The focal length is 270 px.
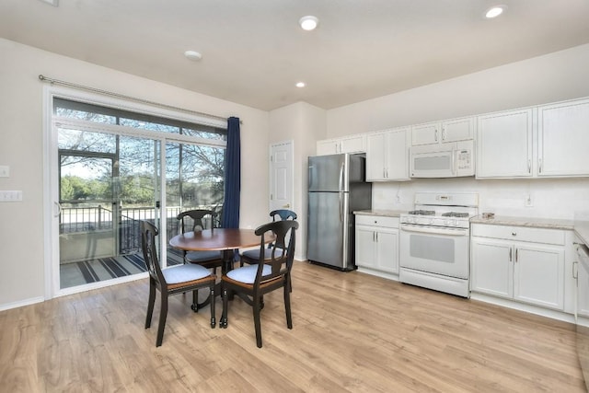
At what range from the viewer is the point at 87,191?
321 centimetres

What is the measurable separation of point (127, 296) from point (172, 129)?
2.28 m

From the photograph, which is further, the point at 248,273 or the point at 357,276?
the point at 357,276

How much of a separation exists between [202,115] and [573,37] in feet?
14.5

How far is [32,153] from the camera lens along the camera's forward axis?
2850 mm

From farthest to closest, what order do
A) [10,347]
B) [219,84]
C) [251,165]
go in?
[251,165]
[219,84]
[10,347]

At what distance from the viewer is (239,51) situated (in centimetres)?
287

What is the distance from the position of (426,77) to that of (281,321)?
11.3ft

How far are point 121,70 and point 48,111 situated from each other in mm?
943

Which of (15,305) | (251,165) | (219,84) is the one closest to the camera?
(15,305)

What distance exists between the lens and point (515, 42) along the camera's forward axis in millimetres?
2691

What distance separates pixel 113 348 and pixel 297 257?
300 centimetres

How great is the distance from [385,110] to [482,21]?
193 cm

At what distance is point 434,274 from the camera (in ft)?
10.4

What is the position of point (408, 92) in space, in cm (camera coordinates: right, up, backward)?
(169, 154, -400)

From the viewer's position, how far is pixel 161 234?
3836mm

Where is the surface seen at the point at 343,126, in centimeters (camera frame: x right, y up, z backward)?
(88, 125, -480)

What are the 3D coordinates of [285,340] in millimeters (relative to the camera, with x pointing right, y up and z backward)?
(-71, -1160, -2174)

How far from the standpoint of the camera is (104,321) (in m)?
2.46

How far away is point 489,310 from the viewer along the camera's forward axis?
8.88ft

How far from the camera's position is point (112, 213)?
340 cm

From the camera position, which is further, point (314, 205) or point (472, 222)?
point (314, 205)

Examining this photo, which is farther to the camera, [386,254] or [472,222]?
[386,254]
